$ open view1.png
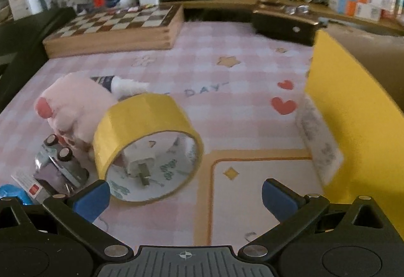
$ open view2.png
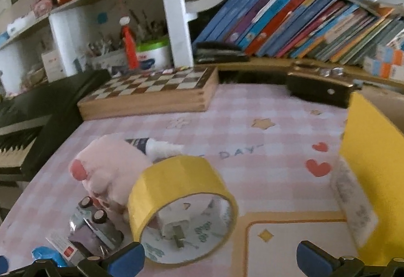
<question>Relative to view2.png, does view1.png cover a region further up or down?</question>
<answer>down</answer>
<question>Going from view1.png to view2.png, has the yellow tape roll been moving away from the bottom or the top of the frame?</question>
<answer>the top</answer>
